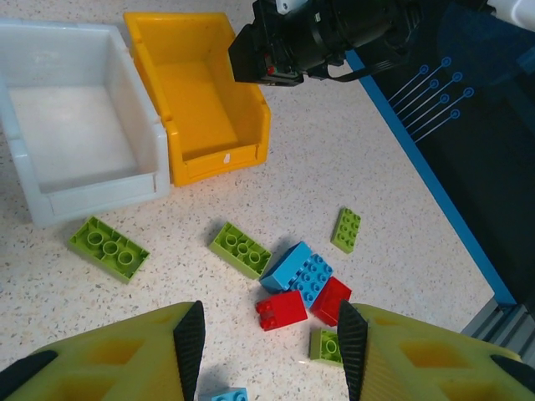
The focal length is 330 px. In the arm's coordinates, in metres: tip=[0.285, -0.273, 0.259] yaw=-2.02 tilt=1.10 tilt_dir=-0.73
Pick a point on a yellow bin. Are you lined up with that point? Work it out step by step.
Yellow bin: pixel (196, 100)
Spot straight below the gripper: (135, 370)
Error right in the image ≈ 0.006 m
Error up in the image ≈ 0.319 m
Image right, in the arm's axes = (cos(yaw), sin(yaw)) = (cos(-2.02), sin(-2.02)) = (-0.434, -0.901)
Image up, in the arm's axes = (-sin(yaw), cos(yaw)) = (0.901, -0.434)
Move = error right × image right + error up × image up = 0.006 × (-0.434, -0.901) + 0.319 × (0.901, -0.434) = (0.285, -0.144) m
Target = tip + move = (0.285, -0.273) + (0.285, -0.144) = (0.570, -0.417) m
Length of the move = √(0.285² + (-0.144)²) = 0.319 m
Lined up (within 0.02 m)? 0.319 ≥ 0.02, so no
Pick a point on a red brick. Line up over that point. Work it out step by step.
Red brick: pixel (282, 311)
Spot straight below the gripper: (135, 370)
Error right in the image ≈ 0.127 m
Error up in the image ≈ 0.058 m
Image right, in the arm's axes = (cos(yaw), sin(yaw)) = (cos(-2.02), sin(-2.02)) = (-0.434, -0.901)
Image up, in the arm's axes = (-sin(yaw), cos(yaw)) = (0.901, -0.434)
Move = error right × image right + error up × image up = 0.127 × (-0.434, -0.901) + 0.058 × (0.901, -0.434) = (-0.003, -0.140) m
Target = tip + move = (0.285, -0.273) + (-0.003, -0.140) = (0.282, -0.413) m
Length of the move = √((-0.003)² + (-0.140)²) = 0.140 m
Lined up before the move (within 0.02 m)? 0.140 ≥ 0.02, so no
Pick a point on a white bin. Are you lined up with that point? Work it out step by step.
White bin: pixel (75, 134)
Spot straight below the gripper: (135, 370)
Error right in the image ≈ -0.110 m
Error up in the image ≈ 0.220 m
Image right, in the arm's axes = (cos(yaw), sin(yaw)) = (cos(-2.02), sin(-2.02)) = (-0.434, -0.901)
Image up, in the arm's axes = (-sin(yaw), cos(yaw)) = (0.901, -0.434)
Move = error right × image right + error up × image up = -0.110 × (-0.434, -0.901) + 0.220 × (0.901, -0.434) = (0.246, 0.004) m
Target = tip + move = (0.285, -0.273) + (0.246, 0.004) = (0.531, -0.269) m
Length of the move = √(0.246² + 0.004²) = 0.246 m
Lined up (within 0.02 m)? 0.246 ≥ 0.02, so no
